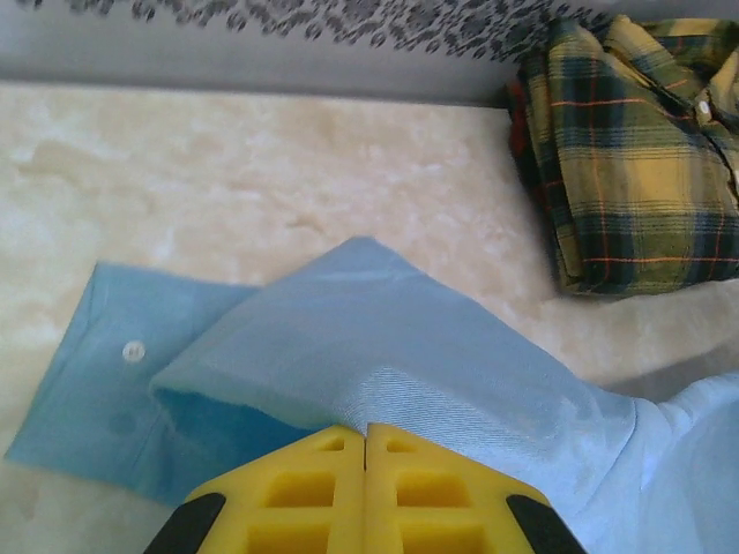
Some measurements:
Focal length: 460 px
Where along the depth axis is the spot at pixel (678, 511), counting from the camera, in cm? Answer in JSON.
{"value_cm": 29.2}

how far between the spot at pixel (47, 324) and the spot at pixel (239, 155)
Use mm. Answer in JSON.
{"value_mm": 163}

